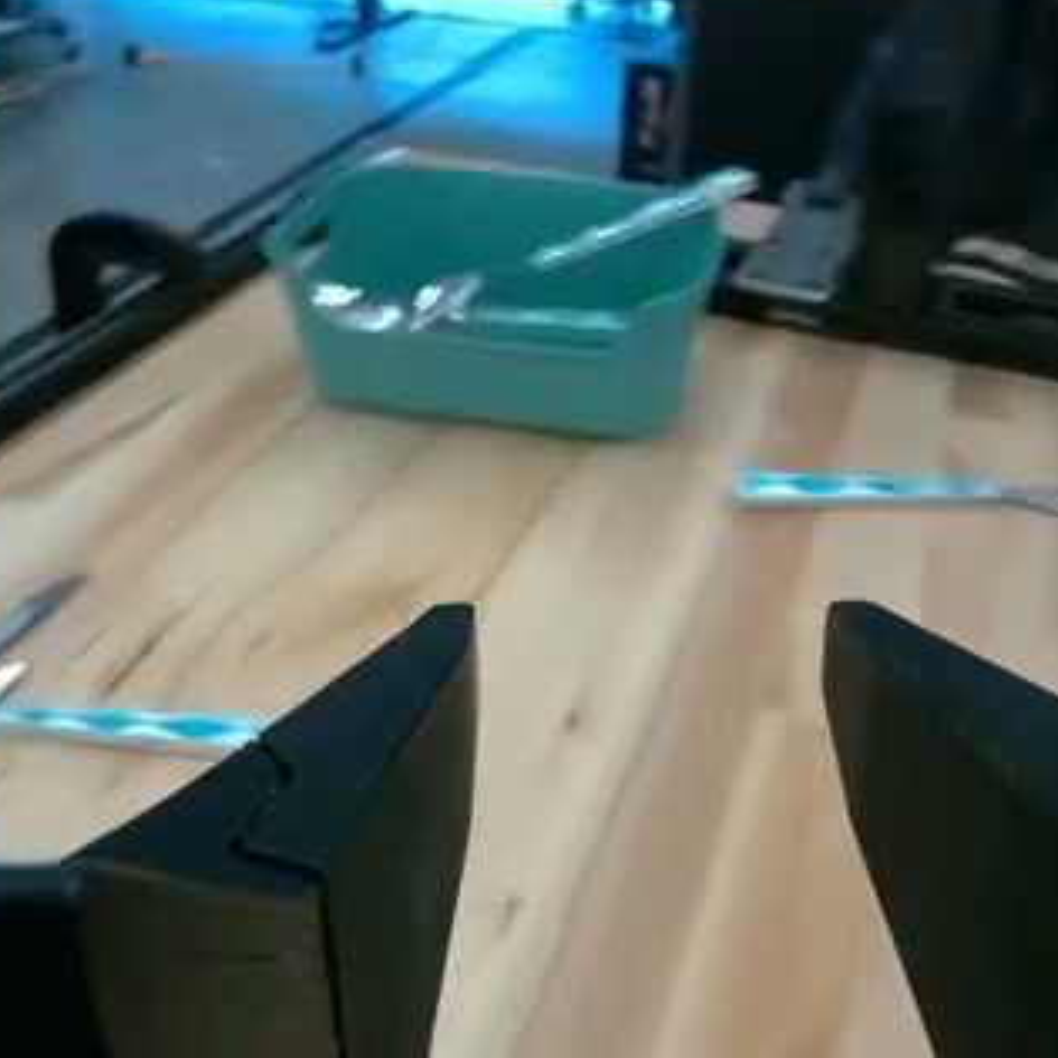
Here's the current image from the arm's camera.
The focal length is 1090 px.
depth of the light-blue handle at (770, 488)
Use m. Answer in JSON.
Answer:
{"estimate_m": 0.472}
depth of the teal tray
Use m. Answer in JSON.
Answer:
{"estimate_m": 0.582}
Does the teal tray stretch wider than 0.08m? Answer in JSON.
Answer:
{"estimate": true}
